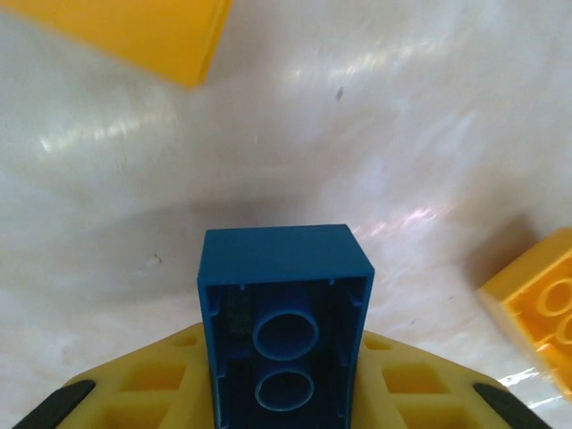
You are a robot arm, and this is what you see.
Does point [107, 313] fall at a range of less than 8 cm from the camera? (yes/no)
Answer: No
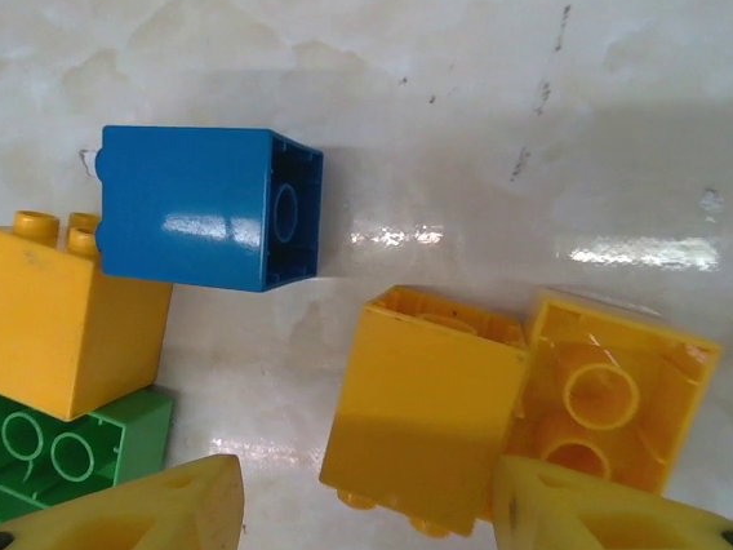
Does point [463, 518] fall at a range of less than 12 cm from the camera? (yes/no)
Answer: Yes
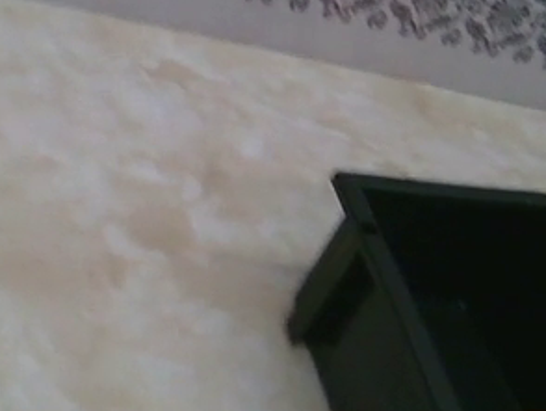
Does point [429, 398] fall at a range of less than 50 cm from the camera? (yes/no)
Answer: Yes
